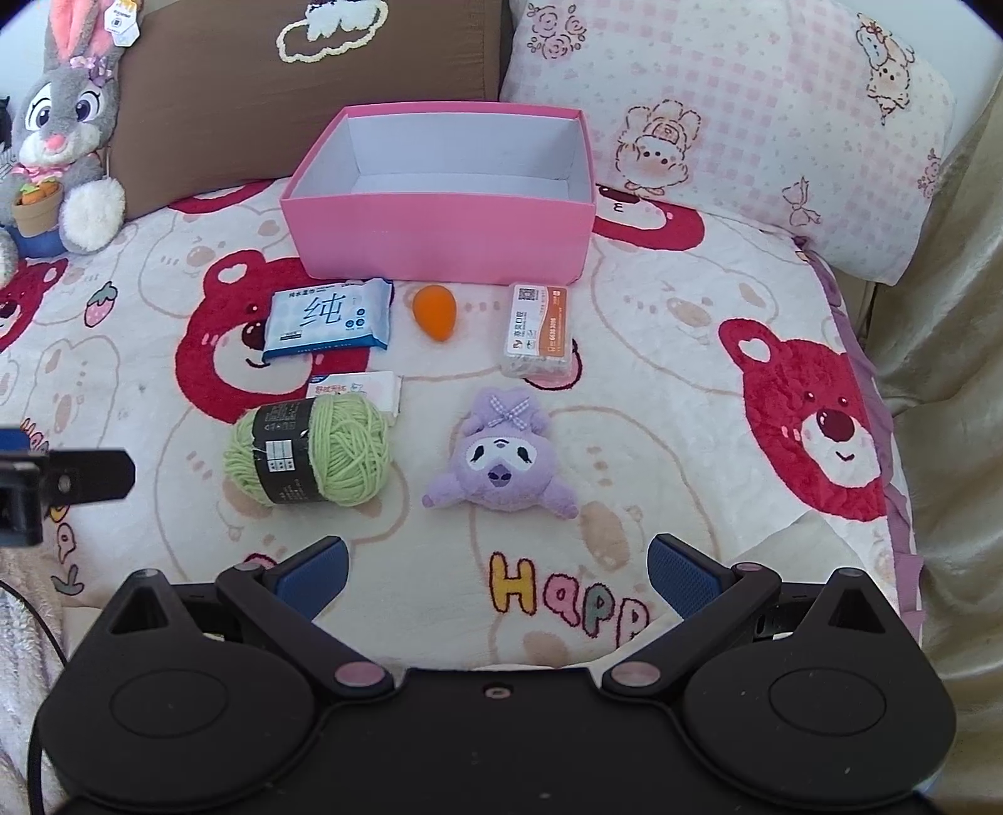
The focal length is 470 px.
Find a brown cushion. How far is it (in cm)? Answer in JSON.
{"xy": [301, 81], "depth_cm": 41.8}
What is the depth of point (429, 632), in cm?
29.3
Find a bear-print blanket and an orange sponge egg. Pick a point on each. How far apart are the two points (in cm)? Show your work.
Bear-print blanket: pixel (627, 407), depth: about 38.7 cm
Orange sponge egg: pixel (435, 311), depth: about 40.5 cm
Offset in the image plane: about 18.7 cm
Depth offset = 40.5 - 38.7 = 1.8 cm
Distance = sqrt(offset in the image plane^2 + depth offset^2) = sqrt(18.7^2 + 1.8^2) = 18.8 cm
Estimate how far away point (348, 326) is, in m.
0.401
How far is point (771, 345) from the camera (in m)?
0.427
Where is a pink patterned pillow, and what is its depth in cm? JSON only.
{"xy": [721, 113], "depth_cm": 41.7}
